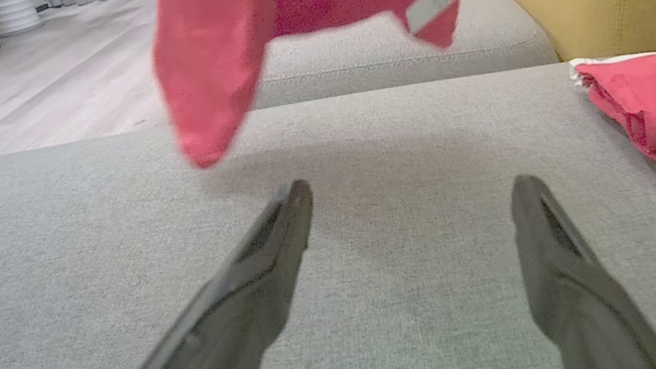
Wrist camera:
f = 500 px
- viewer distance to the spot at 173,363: 7.1 centimetres
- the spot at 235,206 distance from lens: 31.5 centimetres
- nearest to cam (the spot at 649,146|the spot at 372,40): the spot at 649,146
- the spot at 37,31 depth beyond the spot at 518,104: 263.6 centimetres
